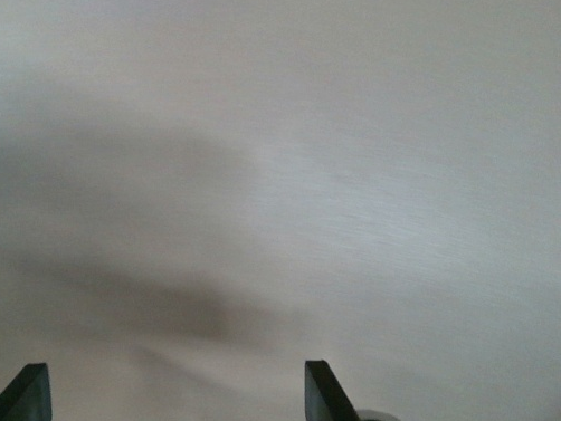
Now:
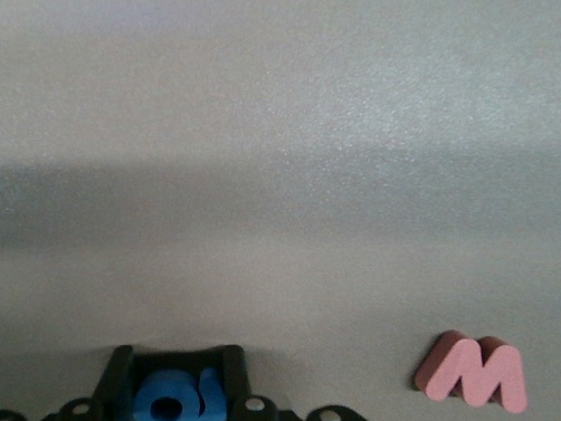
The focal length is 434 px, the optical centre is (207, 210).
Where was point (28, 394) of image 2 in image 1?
out of view
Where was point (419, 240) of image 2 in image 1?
out of view
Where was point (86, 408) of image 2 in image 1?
on the gripper
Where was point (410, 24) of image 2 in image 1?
out of view
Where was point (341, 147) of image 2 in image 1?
out of view
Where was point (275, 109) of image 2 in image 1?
out of view
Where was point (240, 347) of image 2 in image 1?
on the gripper
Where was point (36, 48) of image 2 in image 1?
out of view
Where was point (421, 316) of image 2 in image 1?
out of view
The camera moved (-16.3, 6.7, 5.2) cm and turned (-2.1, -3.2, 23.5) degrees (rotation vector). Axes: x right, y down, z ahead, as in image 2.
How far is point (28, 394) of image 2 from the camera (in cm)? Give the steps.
In image 1: out of view, so can't triangulate
Depth ≈ 15.9 cm
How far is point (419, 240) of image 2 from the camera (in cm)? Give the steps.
In image 1: out of view, so can't triangulate
Depth ≈ 15.1 cm
